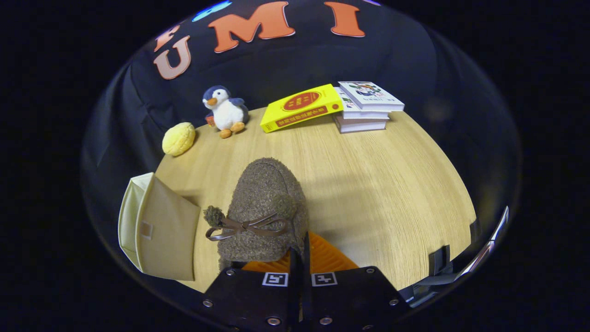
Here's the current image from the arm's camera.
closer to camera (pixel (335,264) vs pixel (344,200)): pixel (335,264)
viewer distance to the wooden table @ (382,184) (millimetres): 296
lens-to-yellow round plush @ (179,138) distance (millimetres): 444
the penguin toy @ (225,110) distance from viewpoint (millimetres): 445
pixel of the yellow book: (302,107)
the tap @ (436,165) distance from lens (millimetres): Not in the image
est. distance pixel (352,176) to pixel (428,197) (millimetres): 202
